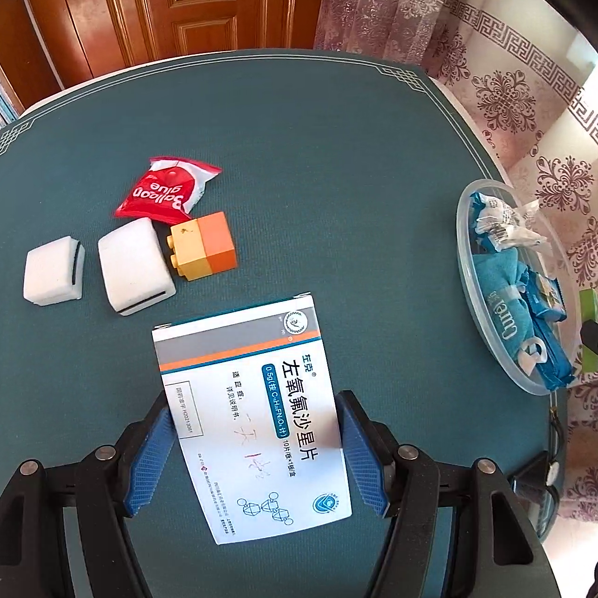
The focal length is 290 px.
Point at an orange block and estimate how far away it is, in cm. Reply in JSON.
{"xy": [214, 228], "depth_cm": 18.1}
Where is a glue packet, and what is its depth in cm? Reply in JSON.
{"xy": [165, 195], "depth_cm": 19.4}
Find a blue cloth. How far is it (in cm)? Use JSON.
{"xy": [496, 271], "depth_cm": 17.7}
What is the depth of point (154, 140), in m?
0.24
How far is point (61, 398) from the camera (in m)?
0.18
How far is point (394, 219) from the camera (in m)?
0.22
